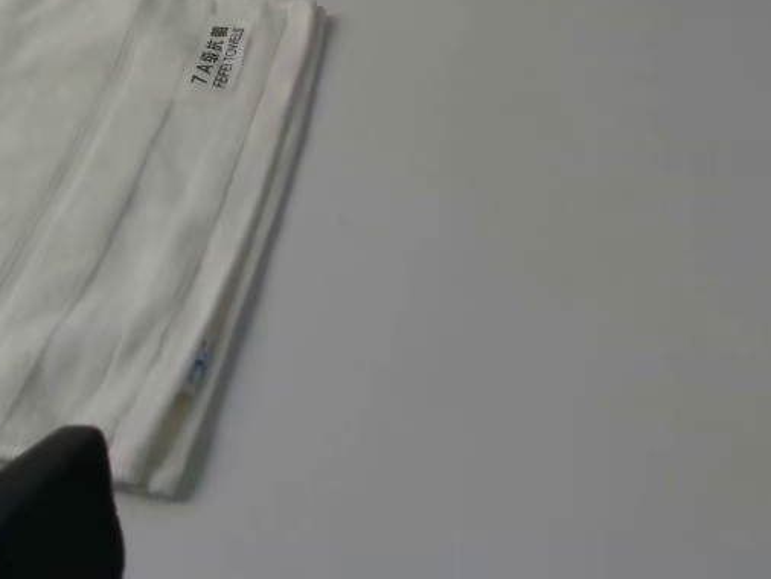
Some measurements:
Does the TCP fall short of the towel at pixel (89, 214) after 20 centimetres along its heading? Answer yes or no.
Yes
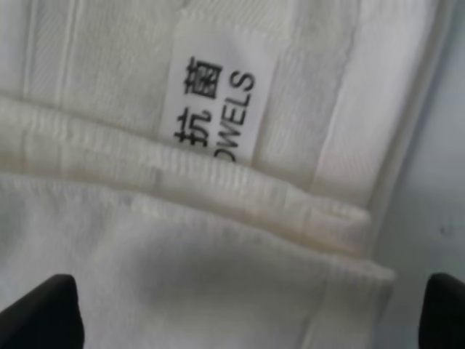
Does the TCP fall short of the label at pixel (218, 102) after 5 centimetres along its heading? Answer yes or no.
No
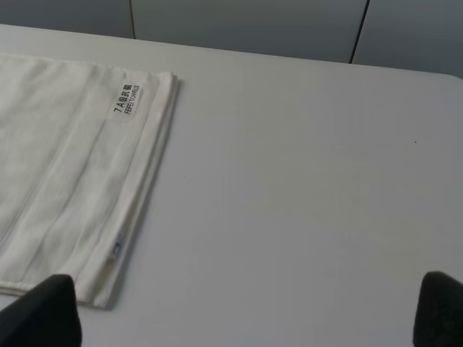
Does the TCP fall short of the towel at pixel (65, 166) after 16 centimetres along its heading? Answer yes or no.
Yes
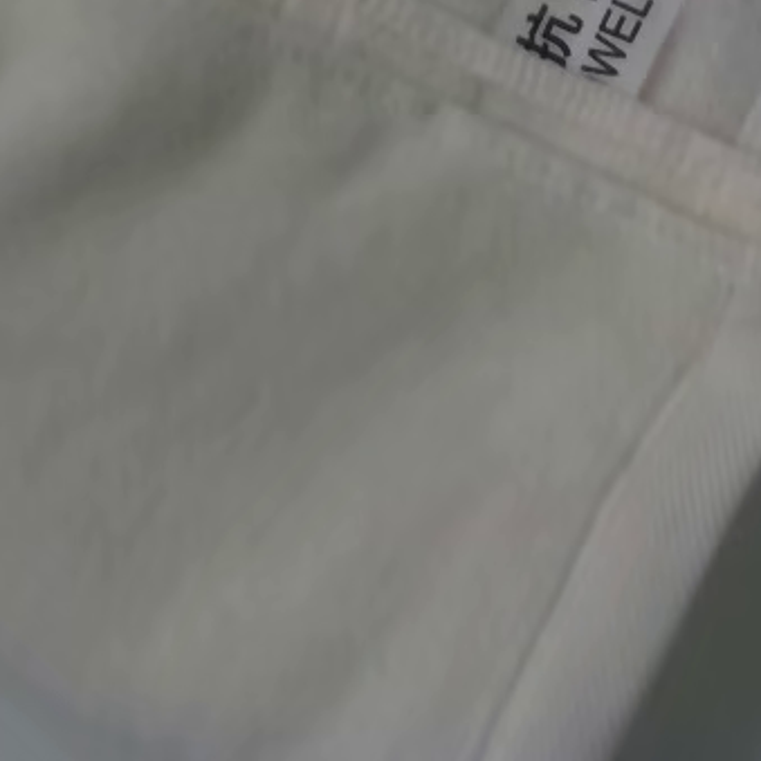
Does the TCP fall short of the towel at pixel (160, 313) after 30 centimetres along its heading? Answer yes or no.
No
